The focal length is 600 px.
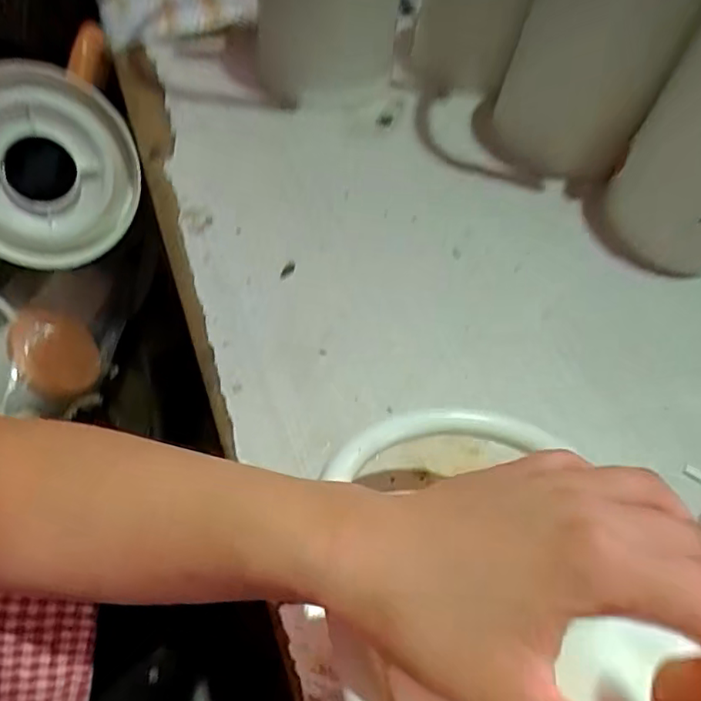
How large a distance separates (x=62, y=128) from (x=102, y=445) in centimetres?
38.7

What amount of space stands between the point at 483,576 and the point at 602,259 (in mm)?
489

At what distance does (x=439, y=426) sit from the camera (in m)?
0.399

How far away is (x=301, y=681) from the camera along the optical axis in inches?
15.42

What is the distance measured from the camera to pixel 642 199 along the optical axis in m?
0.586

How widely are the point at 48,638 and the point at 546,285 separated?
521 mm

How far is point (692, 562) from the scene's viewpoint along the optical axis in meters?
0.210

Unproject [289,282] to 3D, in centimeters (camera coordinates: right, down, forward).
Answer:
(-6.0, -6.5, 58.5)

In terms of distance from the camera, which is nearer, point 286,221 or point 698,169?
point 698,169

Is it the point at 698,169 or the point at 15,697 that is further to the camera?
the point at 698,169

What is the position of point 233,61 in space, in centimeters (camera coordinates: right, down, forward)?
(-16.8, -41.3, 87.8)

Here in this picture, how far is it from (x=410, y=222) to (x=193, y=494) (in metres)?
0.458

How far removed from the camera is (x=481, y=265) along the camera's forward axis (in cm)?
62.9

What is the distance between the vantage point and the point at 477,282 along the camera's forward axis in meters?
0.626

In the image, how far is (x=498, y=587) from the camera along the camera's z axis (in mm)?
200

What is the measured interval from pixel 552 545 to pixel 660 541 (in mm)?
45

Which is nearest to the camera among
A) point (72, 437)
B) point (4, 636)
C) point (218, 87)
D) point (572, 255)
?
point (72, 437)

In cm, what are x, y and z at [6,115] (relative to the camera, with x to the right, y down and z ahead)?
(-30.6, -20.8, 53.9)

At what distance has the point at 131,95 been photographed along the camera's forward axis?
0.763 m

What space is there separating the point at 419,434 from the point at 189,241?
34.3 cm

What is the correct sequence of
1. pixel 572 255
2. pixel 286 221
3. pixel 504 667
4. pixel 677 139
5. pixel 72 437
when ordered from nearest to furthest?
pixel 504 667 < pixel 72 437 < pixel 677 139 < pixel 572 255 < pixel 286 221

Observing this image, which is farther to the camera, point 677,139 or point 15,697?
point 677,139

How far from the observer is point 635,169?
1.910ft
